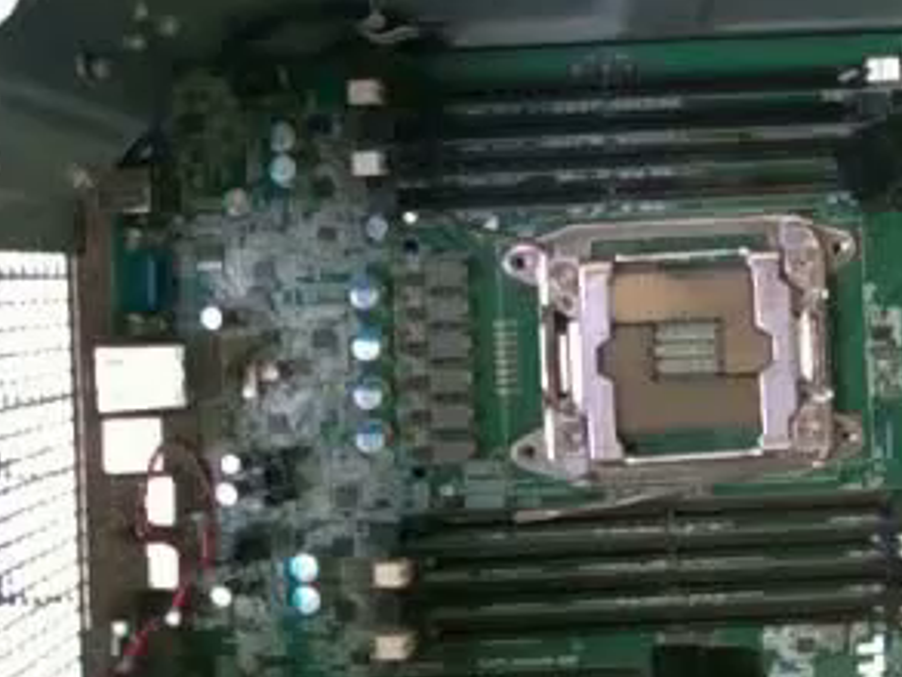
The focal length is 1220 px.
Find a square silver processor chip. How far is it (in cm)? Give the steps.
Position in the image: (688, 367)
Opposite edges: (543, 356), (829, 346)
Span in the image = √((829 - 543)² + (356 - 346)²) = 286 px
Actual span ≈ 8.4 cm
Depth = focal length · actual span / span in the image = 1220 · 8.4 / 286 = 35.8 cm
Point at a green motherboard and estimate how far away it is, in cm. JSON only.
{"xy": [571, 383], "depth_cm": 35.6}
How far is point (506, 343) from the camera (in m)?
0.360
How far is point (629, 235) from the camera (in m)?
0.360
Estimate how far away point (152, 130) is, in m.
0.358
